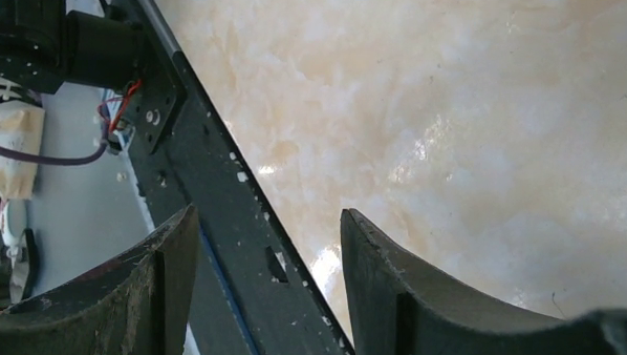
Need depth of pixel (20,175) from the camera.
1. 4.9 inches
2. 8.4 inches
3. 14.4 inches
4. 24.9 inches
4.

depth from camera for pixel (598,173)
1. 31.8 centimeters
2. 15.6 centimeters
2.

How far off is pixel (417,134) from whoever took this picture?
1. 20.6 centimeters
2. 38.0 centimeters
1.

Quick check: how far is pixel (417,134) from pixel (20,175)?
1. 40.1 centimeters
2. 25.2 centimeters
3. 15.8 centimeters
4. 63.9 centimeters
4.

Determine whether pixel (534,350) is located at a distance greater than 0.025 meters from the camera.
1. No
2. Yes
2.

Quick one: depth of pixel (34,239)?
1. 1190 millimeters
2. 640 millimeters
2.

